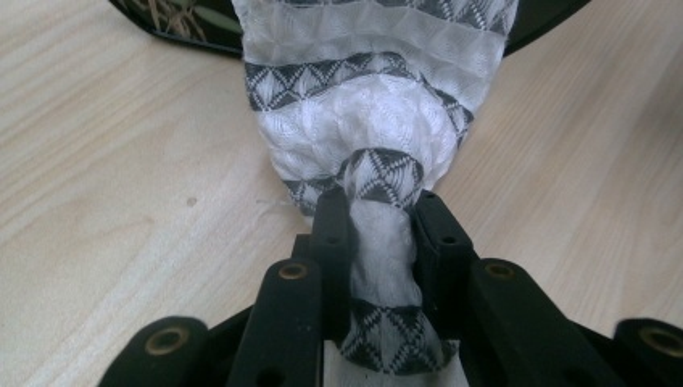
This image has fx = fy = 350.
Query: How far is pixel (519, 295) away from pixel (316, 147)?
a: 112 mm
b: 52 mm
Result: b
Query: What depth would a depth sensor at the camera report for pixel (223, 260)?
a: 56 mm
b: 267 mm
c: 122 mm
Result: c
Query: Which is farther out, pixel (561, 79) or pixel (343, 68)?
a: pixel (343, 68)
b: pixel (561, 79)
Result: b
Query: What's the depth to pixel (519, 295)?
a: 271 mm
b: 28 mm
c: 128 mm
d: 60 mm
Result: d
Query: What's the range from the camera to pixel (316, 147)?
a: 152 mm
b: 83 mm
Result: b
Query: Check whether the distance from the camera to pixel (366, 141) is below 100 mm.
a: Yes
b: No
Result: a
Query: How far apart are pixel (285, 163) and pixel (561, 79) in real space, point to point?
a: 100 mm
b: 63 mm
c: 40 mm
d: 159 mm
Result: d
Query: Find the distance between pixel (285, 163) and the camera.
a: 23 mm
b: 89 mm
c: 45 mm
Result: b
